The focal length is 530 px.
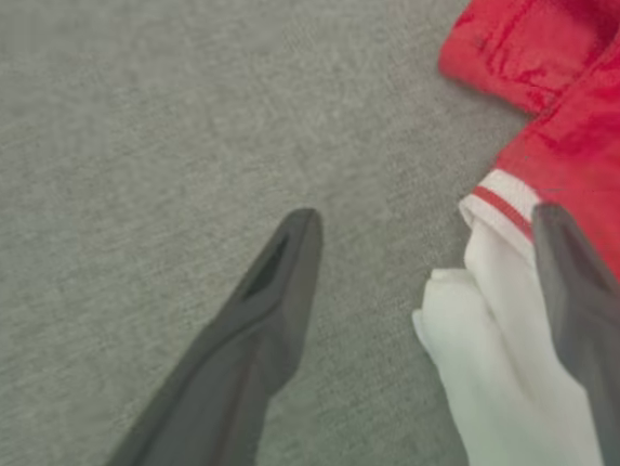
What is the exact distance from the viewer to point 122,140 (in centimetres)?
17.5

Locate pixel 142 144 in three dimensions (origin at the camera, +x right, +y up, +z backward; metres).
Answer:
(-0.048, 0.027, -0.173)

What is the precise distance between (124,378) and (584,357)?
12.0 centimetres

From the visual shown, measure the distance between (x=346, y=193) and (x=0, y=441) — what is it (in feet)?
0.348

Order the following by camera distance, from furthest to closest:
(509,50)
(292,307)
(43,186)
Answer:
(43,186) > (509,50) > (292,307)

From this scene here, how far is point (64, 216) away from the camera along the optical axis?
17.1 cm

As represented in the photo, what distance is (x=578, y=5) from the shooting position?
14.8 centimetres

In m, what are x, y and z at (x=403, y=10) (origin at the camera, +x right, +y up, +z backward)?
(0.030, 0.075, -0.172)

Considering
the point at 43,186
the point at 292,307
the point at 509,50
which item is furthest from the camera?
the point at 43,186

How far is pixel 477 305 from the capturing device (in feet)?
0.428

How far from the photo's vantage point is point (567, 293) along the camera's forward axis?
7.7 cm

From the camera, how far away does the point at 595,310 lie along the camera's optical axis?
7.2 centimetres

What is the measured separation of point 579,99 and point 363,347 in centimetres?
9.1

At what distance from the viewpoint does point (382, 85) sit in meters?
0.166

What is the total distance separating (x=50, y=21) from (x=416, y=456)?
0.177 m

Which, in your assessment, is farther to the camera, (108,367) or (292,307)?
(108,367)

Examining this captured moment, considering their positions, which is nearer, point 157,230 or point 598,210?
point 598,210

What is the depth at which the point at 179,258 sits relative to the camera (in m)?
0.162

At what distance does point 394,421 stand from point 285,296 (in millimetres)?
72

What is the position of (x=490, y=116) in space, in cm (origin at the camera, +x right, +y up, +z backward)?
(5.5, 3.6, -15.7)

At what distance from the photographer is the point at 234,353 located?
0.260 feet

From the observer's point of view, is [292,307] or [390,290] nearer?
[292,307]

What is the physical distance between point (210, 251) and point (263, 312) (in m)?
0.080
